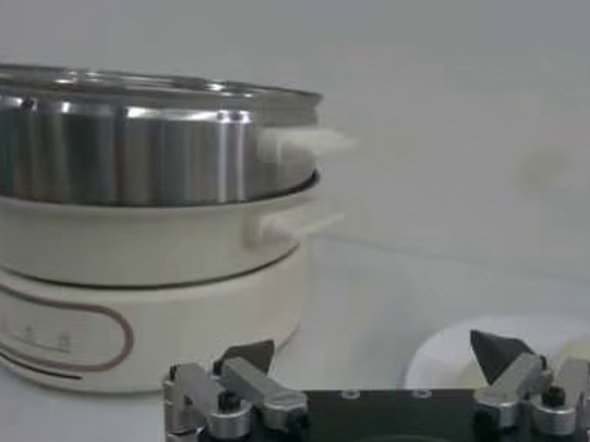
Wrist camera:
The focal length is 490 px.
Tell me how far it is between the surface at (245, 5) and the surface at (157, 435). Use cm.
Answer: It's about 60 centimetres.
Tell me how far it is between the surface at (295, 300) and the surface at (329, 63). Use cm.
Answer: It's about 39 centimetres.
Tell me how far it is between the surface at (441, 278) and the surface at (99, 64). Use cm.
Answer: It's about 62 centimetres.
whats closer to the camera the surface at (99, 64) or the surface at (295, 300)
Answer: The surface at (295, 300) is nearer the lens.
Verify: the surface at (329, 63) has smaller depth from the camera than the surface at (254, 138).
Answer: no
The surface at (441, 278): less than 100 centimetres from camera?
Answer: yes
What's the depth of the surface at (245, 5) in this frame? Use cm.
Answer: Around 73 centimetres.
